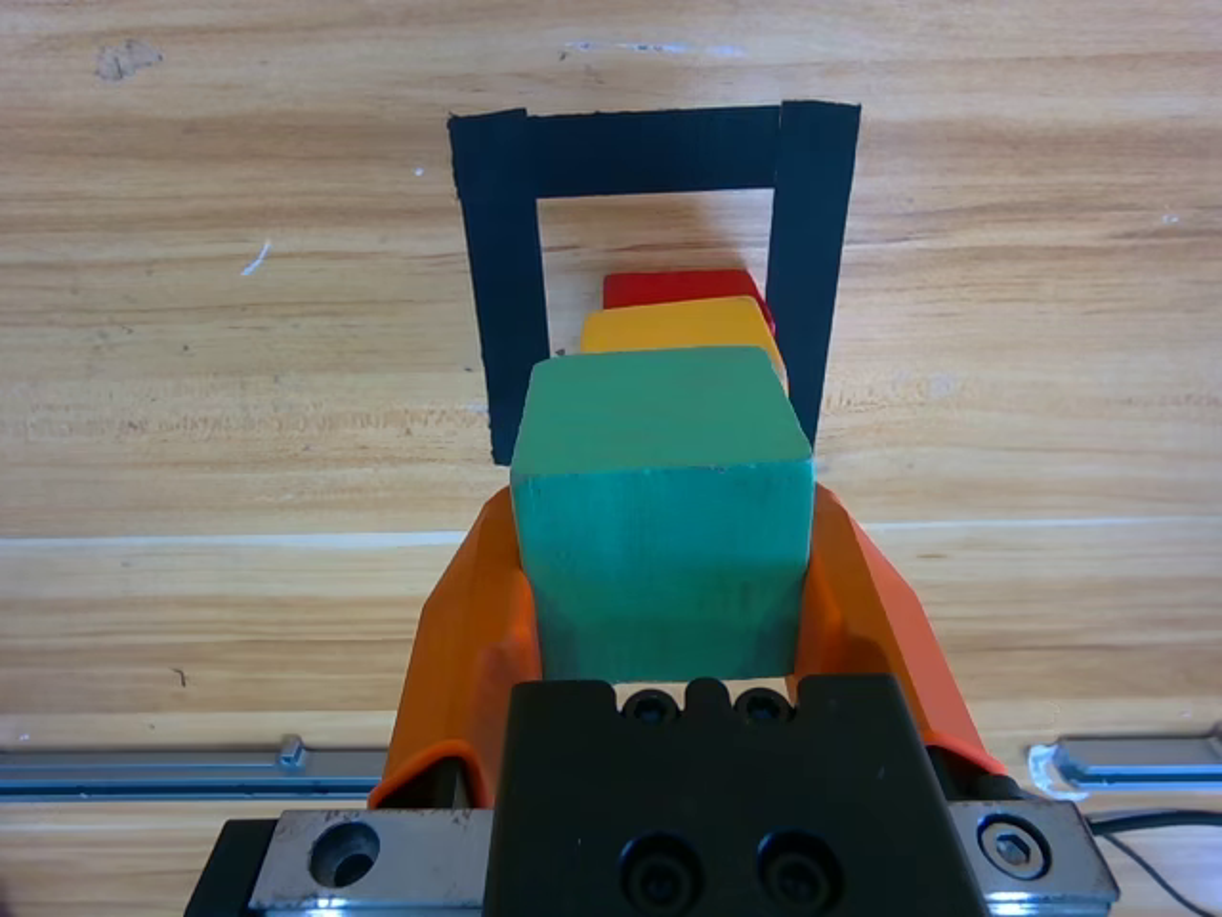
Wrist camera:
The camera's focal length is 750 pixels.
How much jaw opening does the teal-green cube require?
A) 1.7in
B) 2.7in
A
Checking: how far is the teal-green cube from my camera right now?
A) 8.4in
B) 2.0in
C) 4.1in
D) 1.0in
C
